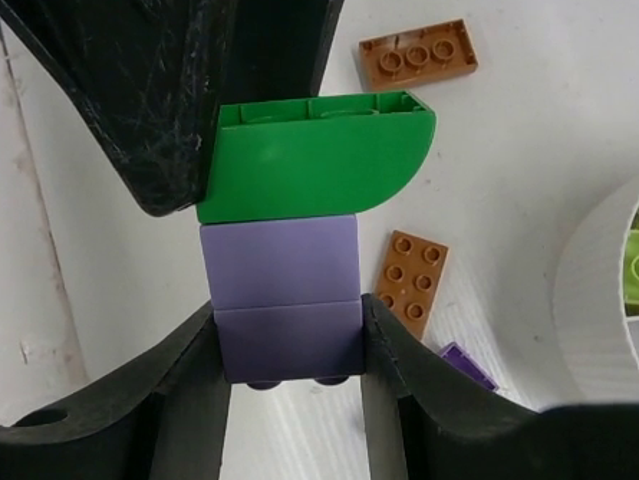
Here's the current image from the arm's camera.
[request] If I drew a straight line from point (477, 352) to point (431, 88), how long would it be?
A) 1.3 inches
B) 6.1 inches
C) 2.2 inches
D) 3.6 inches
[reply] B) 6.1 inches
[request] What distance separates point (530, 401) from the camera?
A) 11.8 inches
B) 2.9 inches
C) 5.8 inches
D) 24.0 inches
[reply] A) 11.8 inches
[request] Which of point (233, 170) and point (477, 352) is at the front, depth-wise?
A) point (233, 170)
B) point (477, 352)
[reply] A) point (233, 170)
